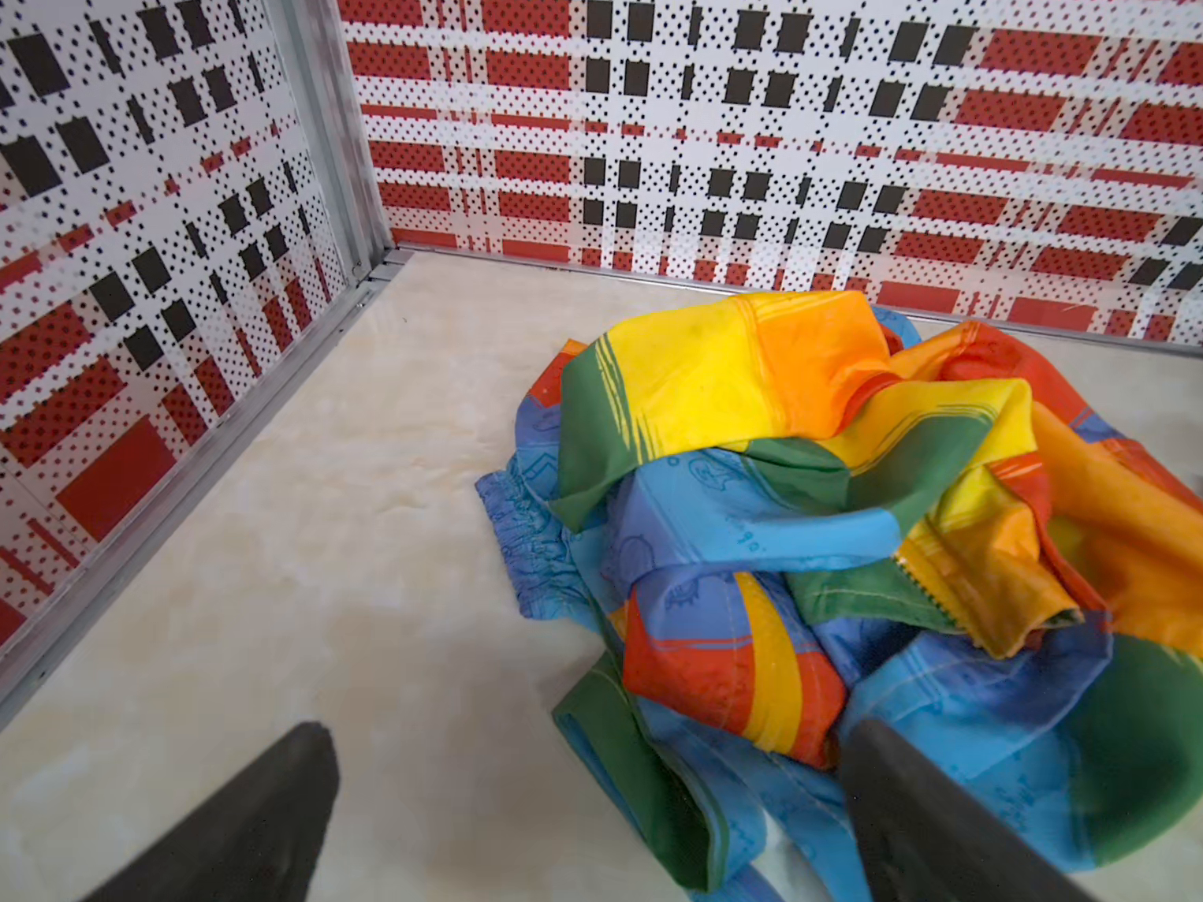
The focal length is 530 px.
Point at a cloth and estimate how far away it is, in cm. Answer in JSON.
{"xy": [842, 522], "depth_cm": 16.6}
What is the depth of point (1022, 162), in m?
0.41
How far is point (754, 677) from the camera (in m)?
0.18
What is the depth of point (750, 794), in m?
0.18
